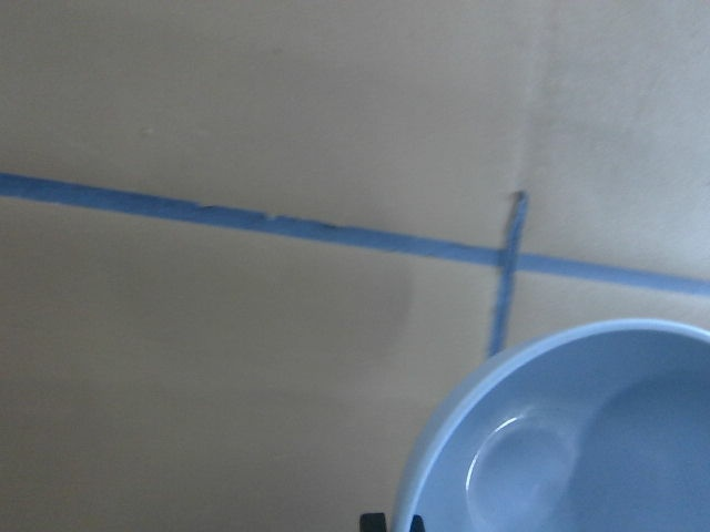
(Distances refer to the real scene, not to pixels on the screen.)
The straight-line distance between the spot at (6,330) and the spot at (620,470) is 26cm.
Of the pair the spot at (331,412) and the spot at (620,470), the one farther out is the spot at (331,412).
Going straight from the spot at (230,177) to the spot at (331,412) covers 13cm.
